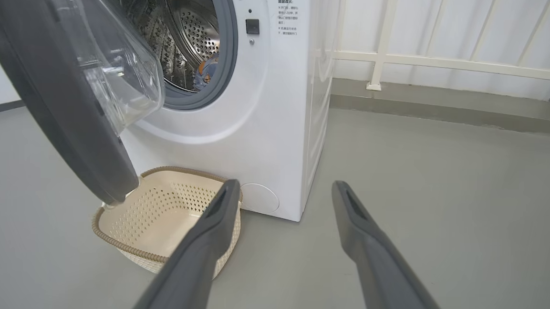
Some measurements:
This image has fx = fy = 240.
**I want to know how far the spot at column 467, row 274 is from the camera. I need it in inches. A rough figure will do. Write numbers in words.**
Eighteen inches.

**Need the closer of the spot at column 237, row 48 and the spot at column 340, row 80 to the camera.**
The spot at column 237, row 48.

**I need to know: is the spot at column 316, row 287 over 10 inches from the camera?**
Yes.

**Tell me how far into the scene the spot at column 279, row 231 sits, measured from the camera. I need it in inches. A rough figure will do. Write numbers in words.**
Twenty-two inches.

